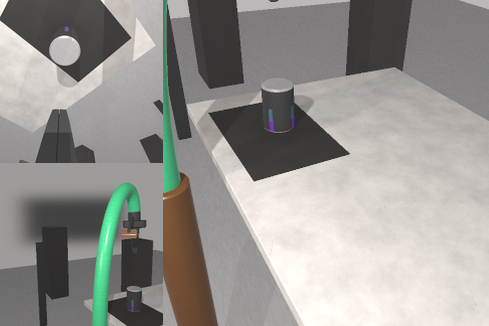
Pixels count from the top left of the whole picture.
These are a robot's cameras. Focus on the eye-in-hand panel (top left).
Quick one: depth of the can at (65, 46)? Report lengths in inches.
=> 10.8 inches
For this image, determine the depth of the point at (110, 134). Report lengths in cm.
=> 221.7 centimetres
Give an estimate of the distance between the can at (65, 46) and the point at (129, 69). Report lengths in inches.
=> 52.8 inches
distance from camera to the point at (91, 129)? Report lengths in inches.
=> 83.3 inches
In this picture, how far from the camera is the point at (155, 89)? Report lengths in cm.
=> 168.4 centimetres
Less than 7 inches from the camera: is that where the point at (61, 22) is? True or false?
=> false
